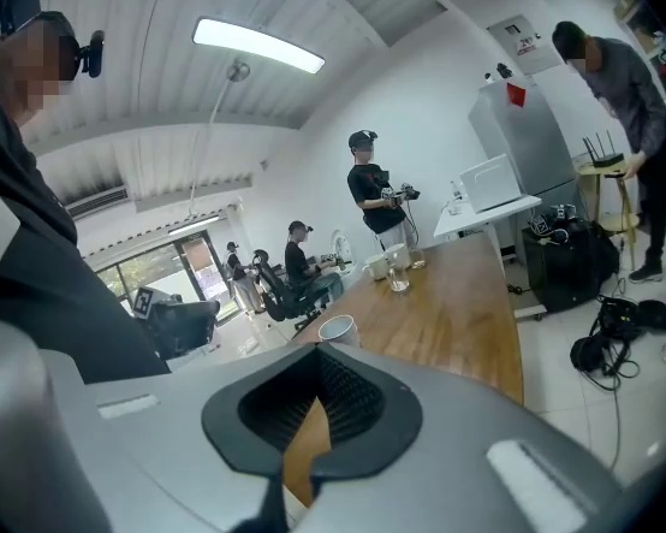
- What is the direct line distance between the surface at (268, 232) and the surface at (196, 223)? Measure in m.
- 1.70 m
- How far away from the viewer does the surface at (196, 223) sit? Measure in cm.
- 336 cm
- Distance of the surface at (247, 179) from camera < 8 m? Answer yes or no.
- yes
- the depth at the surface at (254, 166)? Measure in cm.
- 320 cm
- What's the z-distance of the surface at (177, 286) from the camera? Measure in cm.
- 366 cm
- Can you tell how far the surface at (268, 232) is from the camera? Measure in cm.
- 388 cm
